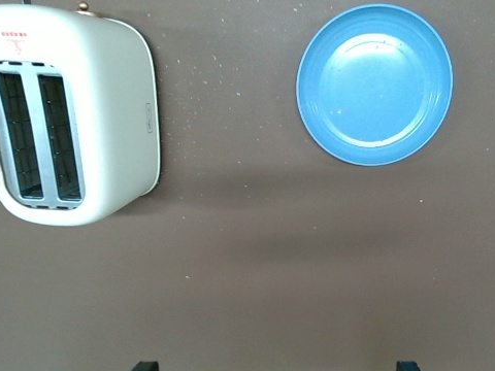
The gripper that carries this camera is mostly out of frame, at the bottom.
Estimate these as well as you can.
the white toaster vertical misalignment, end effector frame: 17cm up
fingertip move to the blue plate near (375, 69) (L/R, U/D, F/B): 10cm to the right, then 22cm up, then 37cm forward
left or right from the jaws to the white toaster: left
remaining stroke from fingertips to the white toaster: 28cm
